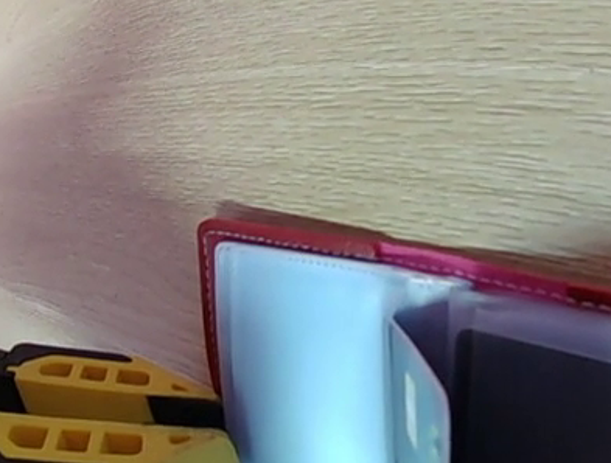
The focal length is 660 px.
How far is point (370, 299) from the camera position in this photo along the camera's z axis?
12.5 centimetres

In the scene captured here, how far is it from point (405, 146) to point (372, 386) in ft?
0.15

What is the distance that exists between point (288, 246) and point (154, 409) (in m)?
0.06

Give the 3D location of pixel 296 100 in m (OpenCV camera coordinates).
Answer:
(-0.003, -0.030, 0.146)

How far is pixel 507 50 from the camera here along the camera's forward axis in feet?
0.34

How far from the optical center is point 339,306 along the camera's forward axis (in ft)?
0.43

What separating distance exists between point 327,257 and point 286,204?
0.068 feet

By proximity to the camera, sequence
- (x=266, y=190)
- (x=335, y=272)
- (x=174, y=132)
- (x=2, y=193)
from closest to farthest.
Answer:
(x=335, y=272), (x=266, y=190), (x=174, y=132), (x=2, y=193)

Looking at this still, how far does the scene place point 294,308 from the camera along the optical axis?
14.3 cm

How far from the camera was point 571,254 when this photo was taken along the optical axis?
0.10 m

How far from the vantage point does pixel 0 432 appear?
0.14 m

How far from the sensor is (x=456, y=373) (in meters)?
0.11

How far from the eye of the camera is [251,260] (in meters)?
0.15

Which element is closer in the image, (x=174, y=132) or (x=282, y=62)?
(x=282, y=62)

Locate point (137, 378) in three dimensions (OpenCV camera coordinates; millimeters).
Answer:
(-49, 40, 180)

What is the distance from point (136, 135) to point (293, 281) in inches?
3.62

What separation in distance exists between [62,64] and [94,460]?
18.1 centimetres

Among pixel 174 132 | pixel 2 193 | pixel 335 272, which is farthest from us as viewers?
pixel 2 193

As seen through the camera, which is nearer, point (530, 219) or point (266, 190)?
point (530, 219)

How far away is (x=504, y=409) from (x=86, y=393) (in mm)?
113

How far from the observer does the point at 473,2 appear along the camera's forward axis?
0.11m

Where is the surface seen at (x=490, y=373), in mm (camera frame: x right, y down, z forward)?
(31, 24, 105)

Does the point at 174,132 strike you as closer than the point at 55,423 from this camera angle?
No
